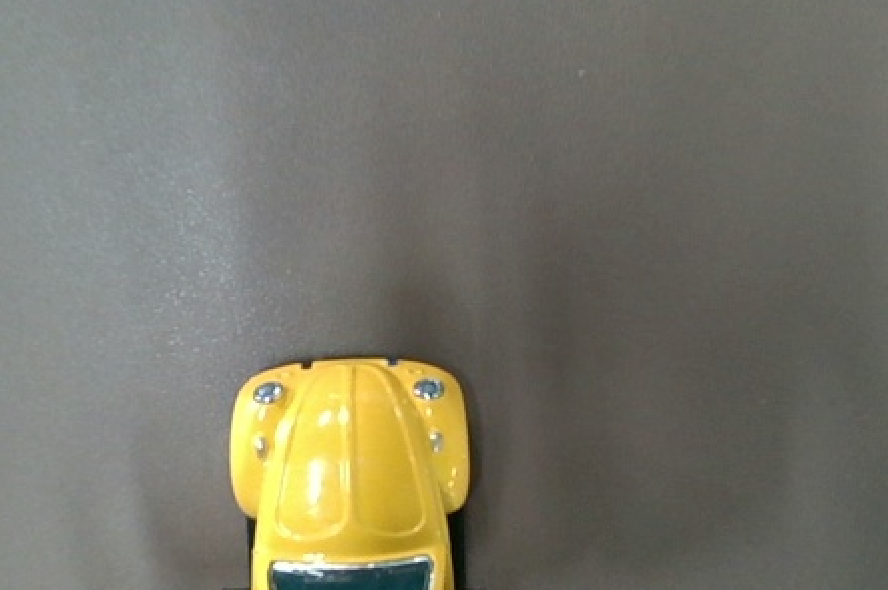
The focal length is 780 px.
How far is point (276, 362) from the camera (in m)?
0.166
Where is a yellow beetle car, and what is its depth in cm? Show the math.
Pixel: (348, 448)
Opposite edges: (252, 584), (453, 584)
Span in pixels = 453 - 252 = 201 px
True span ≈ 3.7 cm
Distance = focal length · true span / span in pixels = 780 · 3.7 / 201 = 14.4 cm
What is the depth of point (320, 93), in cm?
16.1
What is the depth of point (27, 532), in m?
0.168
